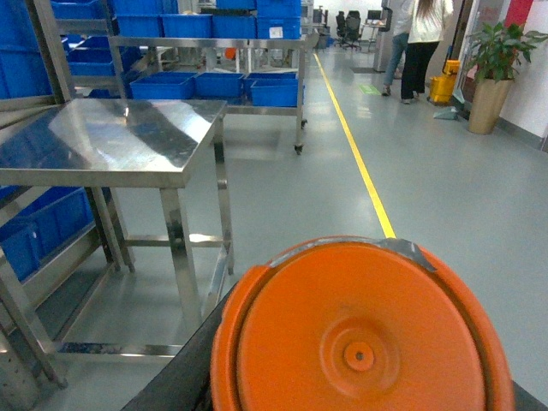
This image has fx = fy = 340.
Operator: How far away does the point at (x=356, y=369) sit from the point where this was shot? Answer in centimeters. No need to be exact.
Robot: 7cm
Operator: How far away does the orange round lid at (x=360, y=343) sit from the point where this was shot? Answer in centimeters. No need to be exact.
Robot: 7cm
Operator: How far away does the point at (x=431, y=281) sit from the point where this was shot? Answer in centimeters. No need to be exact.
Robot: 7cm
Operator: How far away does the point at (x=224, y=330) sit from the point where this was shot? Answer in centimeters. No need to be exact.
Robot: 7cm
